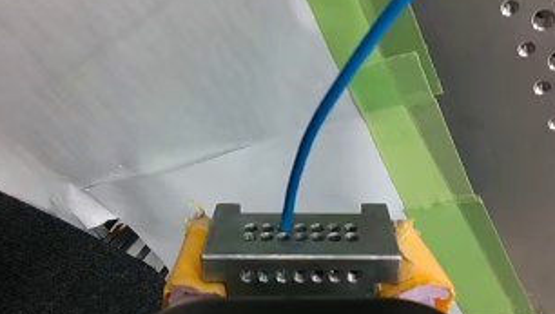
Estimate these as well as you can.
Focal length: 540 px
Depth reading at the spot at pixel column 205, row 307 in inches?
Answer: 3.4
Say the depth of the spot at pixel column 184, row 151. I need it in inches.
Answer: 14.5
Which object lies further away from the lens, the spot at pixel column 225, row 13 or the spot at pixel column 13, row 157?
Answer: spot at pixel column 13, row 157
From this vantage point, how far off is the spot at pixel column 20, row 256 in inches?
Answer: 18.0
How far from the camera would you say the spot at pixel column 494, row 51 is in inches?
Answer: 9.3
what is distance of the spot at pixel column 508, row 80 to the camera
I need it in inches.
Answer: 9.5
